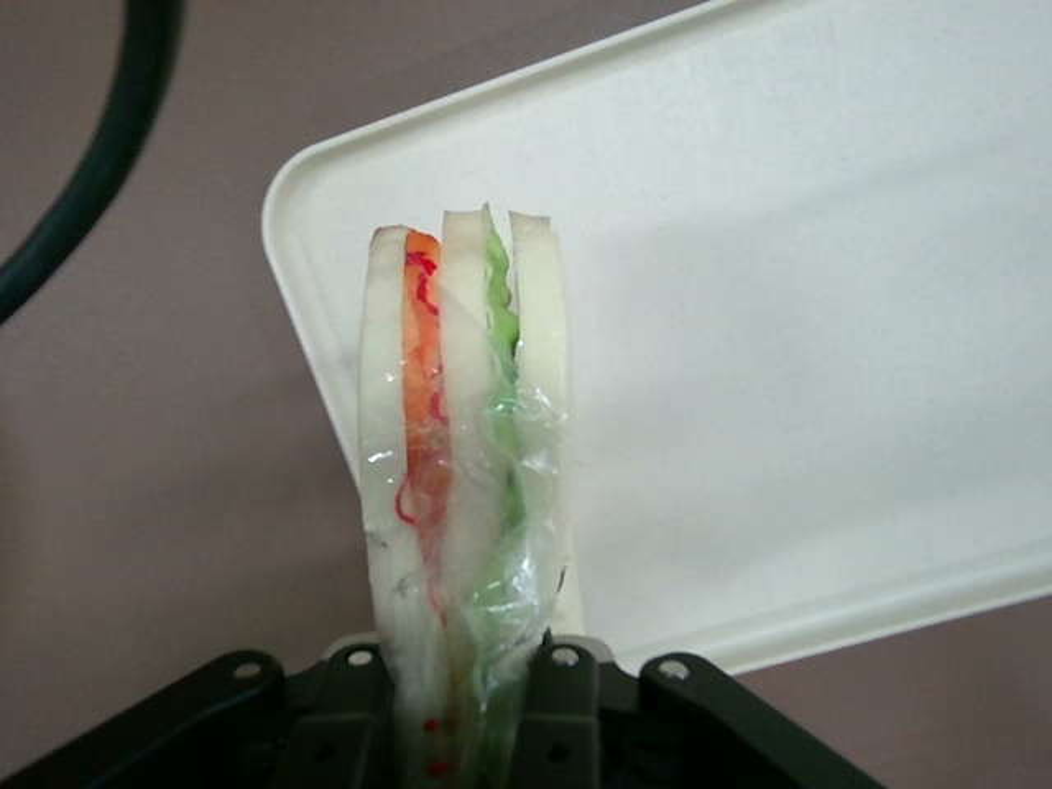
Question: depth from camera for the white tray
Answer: 254 mm.

